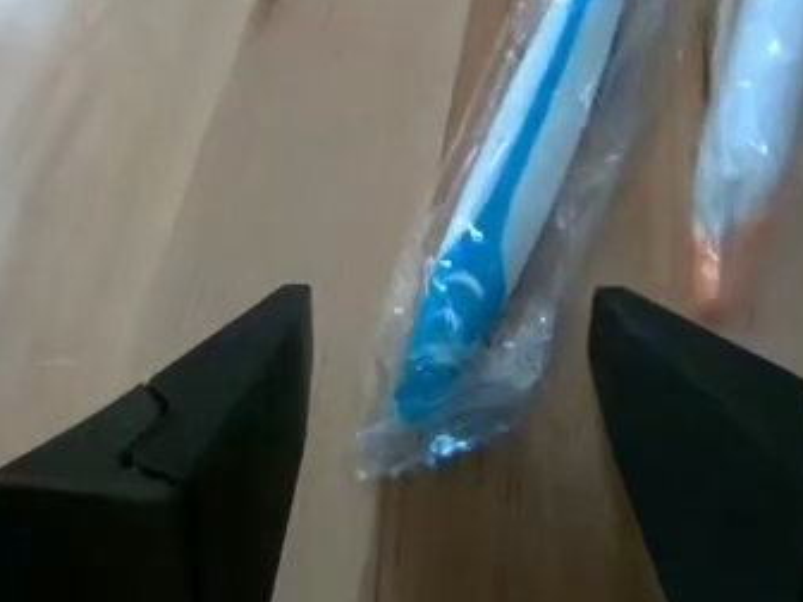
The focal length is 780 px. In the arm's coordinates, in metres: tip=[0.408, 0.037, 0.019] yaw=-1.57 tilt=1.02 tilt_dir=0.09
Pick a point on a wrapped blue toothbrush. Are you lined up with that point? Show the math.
Wrapped blue toothbrush: pixel (507, 194)
Where the gripper would land if it went straight down: (451, 334)
Error right in the image ≈ 0.010 m
Error up in the image ≈ 0.020 m
Image right, in the arm's axes = (cos(yaw), sin(yaw)) = (cos(-1.57), sin(-1.57)) = (0.001, -1.000)
Image up, in the arm's axes = (-sin(yaw), cos(yaw)) = (1.000, 0.001)
Move = error right * image right + error up * image up = 0.010 * (0.001, -1.000) + 0.020 * (1.000, 0.001) = (0.020, -0.010) m
Target = tip + move = (0.408, 0.037) + (0.020, -0.010) = (0.428, 0.027) m
Length of the move = sqrt(0.020^2 + (-0.010)^2) = 0.022 m
Lined up (within 0.02 m)? 0.022 >= 0.02, so no
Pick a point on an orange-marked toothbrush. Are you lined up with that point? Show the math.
Orange-marked toothbrush: pixel (763, 101)
Where the gripper would land if it went straight down: (451, 334)
Error right in the image ≈ 0.049 m
Error up in the image ≈ 0.030 m
Image right, in the arm's axes = (cos(yaw), sin(yaw)) = (cos(-1.57), sin(-1.57)) = (0.001, -1.000)
Image up, in the arm's axes = (-sin(yaw), cos(yaw)) = (1.000, 0.001)
Move = error right * image right + error up * image up = 0.049 * (0.001, -1.000) + 0.030 * (1.000, 0.001) = (0.030, -0.049) m
Target = tip + move = (0.408, 0.037) + (0.030, -0.049) = (0.438, -0.012) m
Length of the move = sqrt(0.030^2 + (-0.049)^2) = 0.057 m
Lined up (within 0.02 m)? 0.057 >= 0.02, so no
